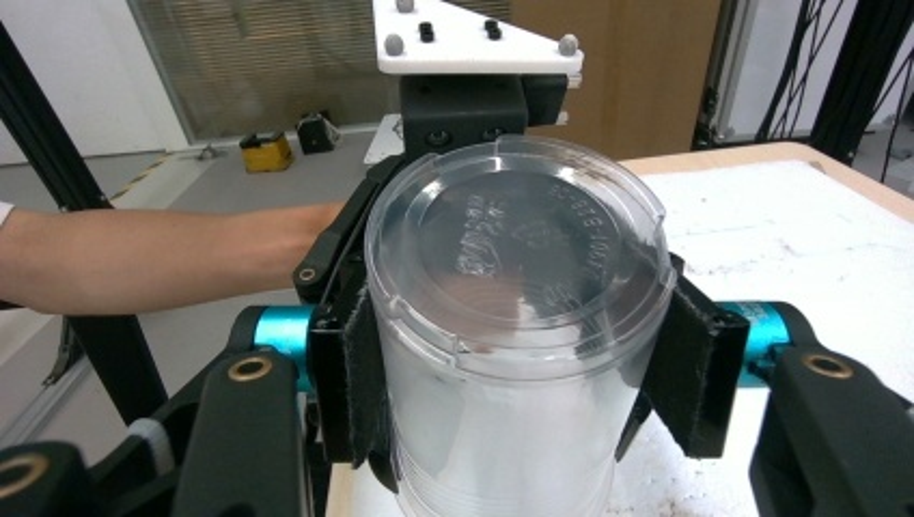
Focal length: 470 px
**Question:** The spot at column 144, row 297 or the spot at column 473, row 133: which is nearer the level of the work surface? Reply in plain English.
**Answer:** The one that's lower is the spot at column 144, row 297.

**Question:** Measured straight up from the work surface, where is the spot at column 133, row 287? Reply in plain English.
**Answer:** Measured up from the work surface, the spot at column 133, row 287 is at 76 mm.

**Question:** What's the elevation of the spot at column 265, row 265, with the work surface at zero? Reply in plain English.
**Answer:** Measured up from the work surface, the spot at column 265, row 265 is at 79 mm.

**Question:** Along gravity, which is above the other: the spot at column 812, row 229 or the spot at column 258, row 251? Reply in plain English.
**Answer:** Of the spot at column 812, row 229 and the spot at column 258, row 251, the spot at column 258, row 251 is higher.

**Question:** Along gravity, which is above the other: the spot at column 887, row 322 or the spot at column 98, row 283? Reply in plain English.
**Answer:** The one that's higher is the spot at column 98, row 283.

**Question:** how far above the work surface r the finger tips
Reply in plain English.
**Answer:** The tool tip's height over the work surface is 187 mm.

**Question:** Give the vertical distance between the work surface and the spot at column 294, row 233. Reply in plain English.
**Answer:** Relative to the work surface, the height of the spot at column 294, row 233 is 97 mm.

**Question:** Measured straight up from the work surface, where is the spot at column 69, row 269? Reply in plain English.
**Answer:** Measured up from the work surface, the spot at column 69, row 269 is at 96 mm.

